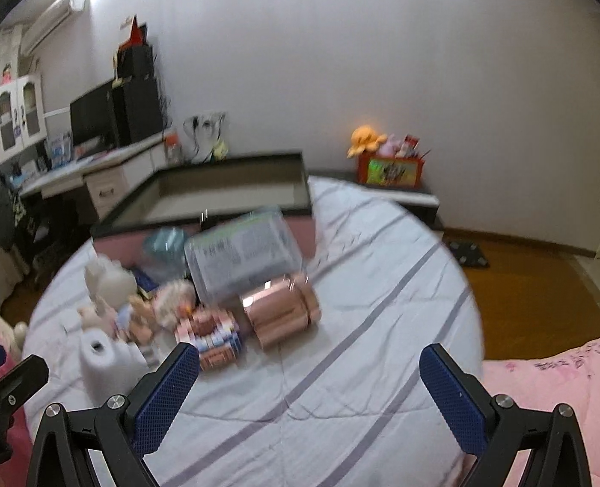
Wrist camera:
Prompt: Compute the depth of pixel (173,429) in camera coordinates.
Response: approx. 0.13 metres

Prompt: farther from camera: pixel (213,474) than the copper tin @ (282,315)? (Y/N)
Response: N

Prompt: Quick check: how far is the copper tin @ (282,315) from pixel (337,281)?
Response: approx. 0.09 metres

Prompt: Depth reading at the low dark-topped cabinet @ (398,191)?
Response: approx. 1.23 metres

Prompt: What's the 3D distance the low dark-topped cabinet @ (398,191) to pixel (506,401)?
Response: approx. 1.28 metres

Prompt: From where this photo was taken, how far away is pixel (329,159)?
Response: approx. 1.46 metres

